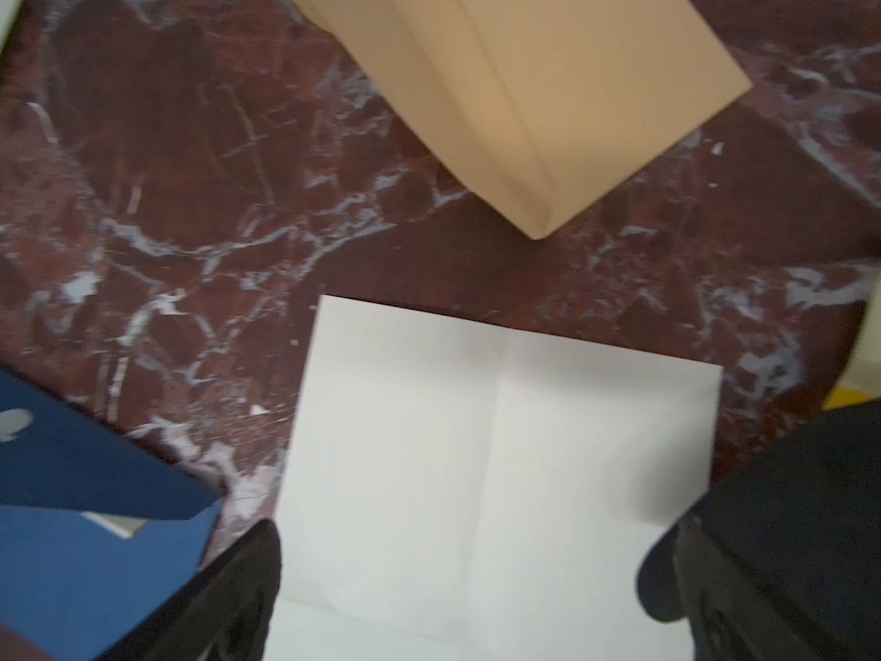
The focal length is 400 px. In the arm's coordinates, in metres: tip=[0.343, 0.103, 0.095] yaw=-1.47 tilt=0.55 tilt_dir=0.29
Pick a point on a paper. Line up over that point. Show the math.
Paper: pixel (497, 459)
Going straight down, the gripper lands at: (499, 447)
Gap right in the picture ~ -0.001 m
Gap up in the picture ~ -0.005 m
Picture right, in the arm's axes = (cos(yaw), sin(yaw)) = (cos(-1.47), sin(-1.47)) = (0.101, -0.995)
Picture up, in the arm's axes = (-sin(yaw), cos(yaw)) = (0.995, 0.101)
Move = gap right * picture right + gap up * picture up = -0.001 * (0.101, -0.995) + (-0.005) * (0.995, 0.101) = (-0.005, 0.000) m
Target = tip + move = (0.343, 0.103) + (-0.005, 0.000) = (0.338, 0.103) m
Distance to move = sqrt((-0.005)**2 + 0.000**2) = 0.005 m
Already lined up (within 0.02 m)? 0.005 < 0.02, so yes
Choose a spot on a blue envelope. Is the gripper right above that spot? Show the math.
Blue envelope: pixel (24, 463)
Going straight down, the gripper lands at: (499, 447)
Gap right in the picture ~ -0.214 m
Gap up in the picture ~ -0.009 m
Picture right, in the arm's axes = (cos(yaw), sin(yaw)) = (cos(-1.47), sin(-1.47)) = (0.101, -0.995)
Picture up, in the arm's axes = (-sin(yaw), cos(yaw)) = (0.995, 0.101)
Move = gap right * picture right + gap up * picture up = -0.214 * (0.101, -0.995) + (-0.009) * (0.995, 0.101) = (-0.031, 0.212) m
Target = tip + move = (0.343, 0.103) + (-0.031, 0.212) = (0.312, 0.315) m
Distance to move = sqrt((-0.031)**2 + 0.212**2) = 0.214 m
Lined up (within 0.02 m)? 0.214 >= 0.02, so no
